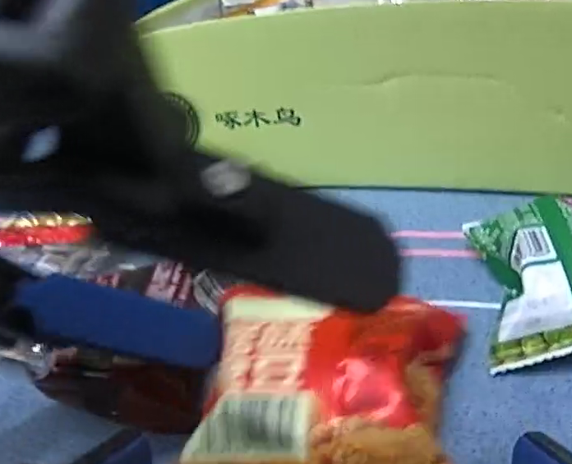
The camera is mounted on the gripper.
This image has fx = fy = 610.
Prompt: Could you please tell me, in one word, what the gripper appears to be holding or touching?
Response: Packet

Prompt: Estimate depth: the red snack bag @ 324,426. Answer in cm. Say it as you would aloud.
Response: fourteen centimetres

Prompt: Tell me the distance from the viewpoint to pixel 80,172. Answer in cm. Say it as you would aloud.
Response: seven centimetres

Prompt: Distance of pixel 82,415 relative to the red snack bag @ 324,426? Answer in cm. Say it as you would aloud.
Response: eleven centimetres

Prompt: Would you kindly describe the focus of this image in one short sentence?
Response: The gripper in the foreground is blurry, while the background is somewhat clearer.

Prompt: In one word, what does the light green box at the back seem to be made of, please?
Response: Cardboard

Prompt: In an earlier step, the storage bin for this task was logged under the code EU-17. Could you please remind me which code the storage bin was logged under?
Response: Code EU-17

